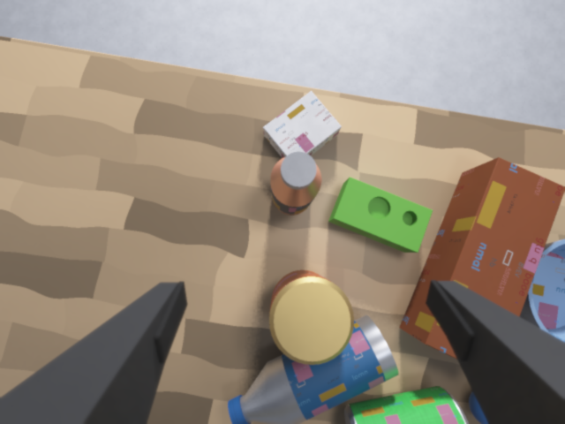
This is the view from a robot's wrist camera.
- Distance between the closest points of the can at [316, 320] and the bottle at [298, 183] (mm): 66 millimeters
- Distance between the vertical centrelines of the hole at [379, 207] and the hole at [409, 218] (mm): 36 millimeters
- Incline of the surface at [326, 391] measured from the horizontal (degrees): 10 degrees
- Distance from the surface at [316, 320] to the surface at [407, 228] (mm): 157 millimeters
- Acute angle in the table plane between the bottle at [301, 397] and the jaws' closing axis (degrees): 24 degrees
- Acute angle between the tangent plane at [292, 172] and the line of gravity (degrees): 90 degrees
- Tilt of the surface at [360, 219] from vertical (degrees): 90 degrees
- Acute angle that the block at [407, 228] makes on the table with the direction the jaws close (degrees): 22 degrees
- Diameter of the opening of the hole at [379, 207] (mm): 26 millimeters
